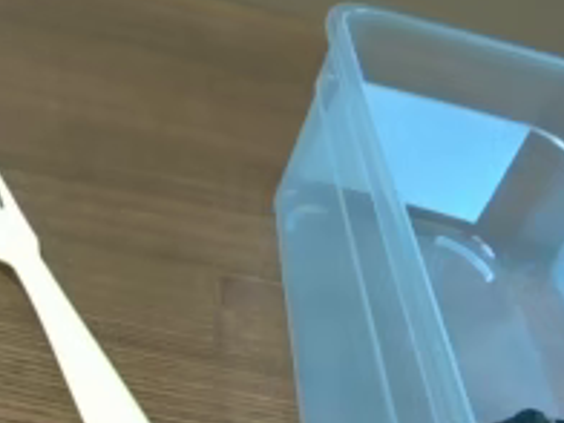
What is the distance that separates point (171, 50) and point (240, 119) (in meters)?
0.071

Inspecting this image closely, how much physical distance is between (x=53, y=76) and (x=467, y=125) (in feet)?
0.671

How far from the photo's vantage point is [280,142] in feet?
1.646

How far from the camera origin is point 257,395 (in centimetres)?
35.3

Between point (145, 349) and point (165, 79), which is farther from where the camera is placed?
point (165, 79)

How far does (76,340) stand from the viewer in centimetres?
33.1

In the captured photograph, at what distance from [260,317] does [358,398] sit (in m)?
0.088

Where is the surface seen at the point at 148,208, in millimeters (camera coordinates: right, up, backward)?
(-61, 1, -417)

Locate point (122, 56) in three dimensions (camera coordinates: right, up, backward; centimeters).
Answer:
(-9.0, 8.7, -51.6)

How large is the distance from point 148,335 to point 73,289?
0.034 m

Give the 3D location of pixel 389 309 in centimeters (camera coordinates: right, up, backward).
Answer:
(2.9, -2.8, -28.7)

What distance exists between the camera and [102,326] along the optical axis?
34.9 centimetres

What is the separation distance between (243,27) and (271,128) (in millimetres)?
116

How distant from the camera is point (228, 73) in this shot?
1.785ft

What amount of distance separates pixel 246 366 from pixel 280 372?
0.045 ft

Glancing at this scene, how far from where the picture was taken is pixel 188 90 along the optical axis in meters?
0.513

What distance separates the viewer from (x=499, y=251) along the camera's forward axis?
0.487 meters

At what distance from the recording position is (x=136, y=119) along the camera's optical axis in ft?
1.543

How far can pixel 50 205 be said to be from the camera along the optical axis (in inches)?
15.49
